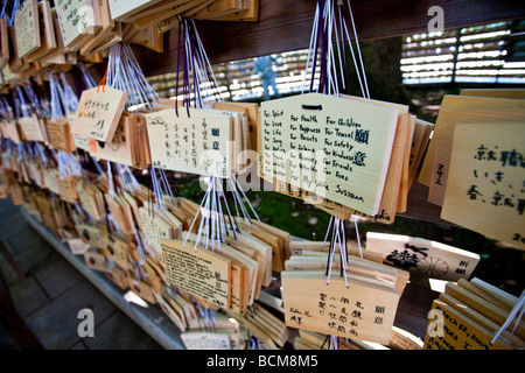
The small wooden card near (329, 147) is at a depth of 32.5 cm.
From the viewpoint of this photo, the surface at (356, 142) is 30.1 cm away.
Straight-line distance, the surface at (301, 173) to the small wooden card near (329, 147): 4.8 cm.
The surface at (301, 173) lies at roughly 36.0 cm from the camera.
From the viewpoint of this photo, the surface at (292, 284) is 43.3 cm away.
